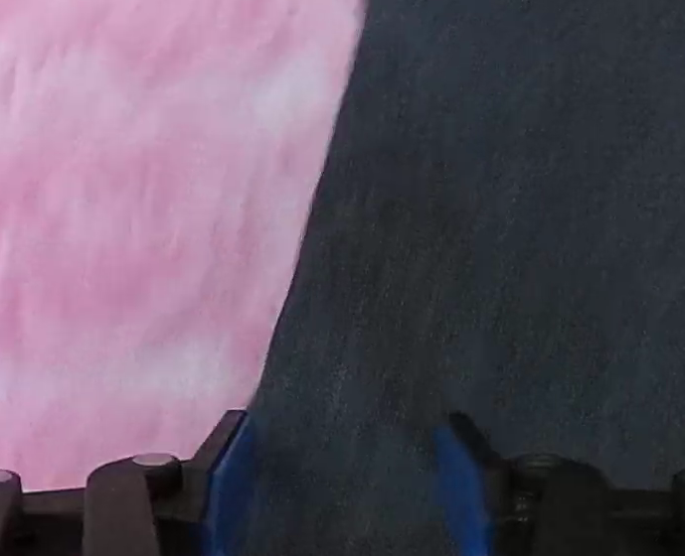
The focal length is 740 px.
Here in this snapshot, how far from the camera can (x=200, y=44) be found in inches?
12.09

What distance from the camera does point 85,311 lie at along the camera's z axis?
249 millimetres

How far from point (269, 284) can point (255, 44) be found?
118 mm

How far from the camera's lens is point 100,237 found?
0.863 ft

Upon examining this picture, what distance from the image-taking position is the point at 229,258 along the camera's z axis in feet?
0.820

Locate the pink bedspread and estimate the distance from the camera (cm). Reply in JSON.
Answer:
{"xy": [16, 92], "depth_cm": 31.0}

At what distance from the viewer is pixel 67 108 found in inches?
11.80

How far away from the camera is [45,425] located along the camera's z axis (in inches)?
9.04

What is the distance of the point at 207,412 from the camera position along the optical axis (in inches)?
8.75

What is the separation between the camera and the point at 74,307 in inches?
9.86

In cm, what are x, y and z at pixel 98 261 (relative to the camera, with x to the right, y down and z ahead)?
(-8.8, -0.6, 25.9)

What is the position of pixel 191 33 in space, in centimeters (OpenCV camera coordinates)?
(-6.7, -10.8, 31.2)
